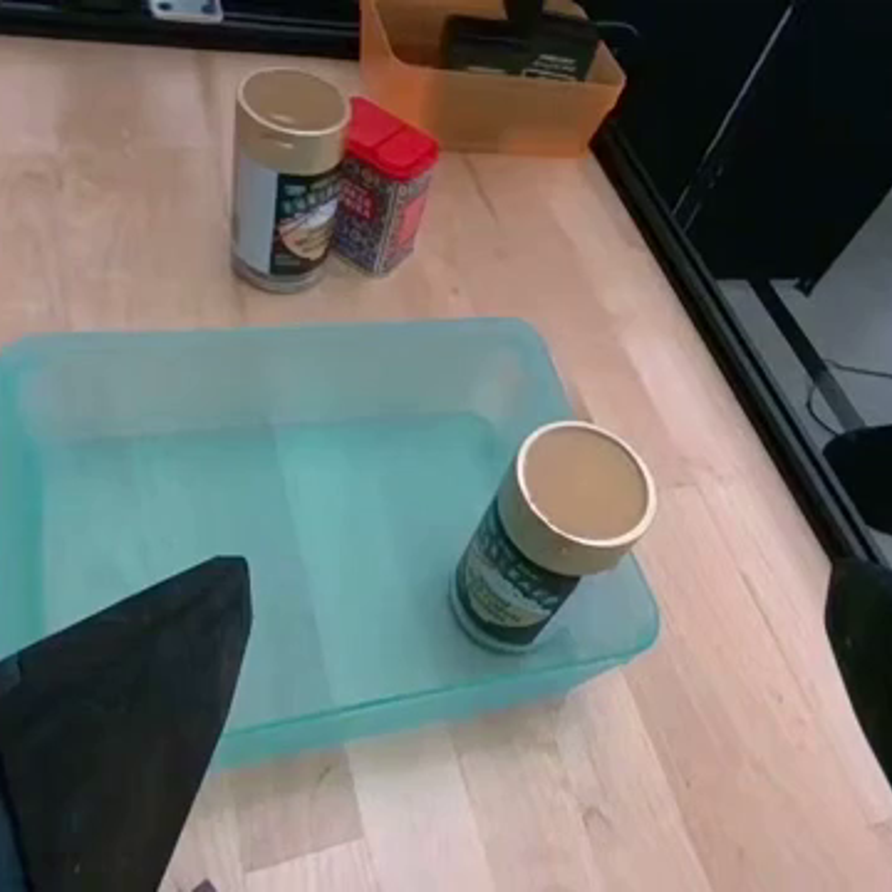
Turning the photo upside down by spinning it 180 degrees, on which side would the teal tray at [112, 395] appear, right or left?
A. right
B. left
A.
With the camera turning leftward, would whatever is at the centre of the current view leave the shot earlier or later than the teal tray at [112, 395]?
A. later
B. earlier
B.
